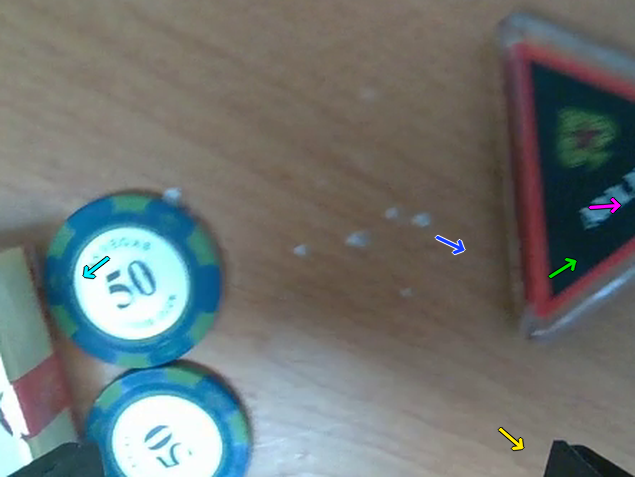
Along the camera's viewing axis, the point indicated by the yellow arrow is 13 cm out.
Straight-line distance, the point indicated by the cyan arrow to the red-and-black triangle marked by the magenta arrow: 12 cm.
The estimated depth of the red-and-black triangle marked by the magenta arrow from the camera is 12 cm.
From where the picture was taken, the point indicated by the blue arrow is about 13 cm away.
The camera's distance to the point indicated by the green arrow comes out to 12 cm.
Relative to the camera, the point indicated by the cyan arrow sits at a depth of 13 cm.
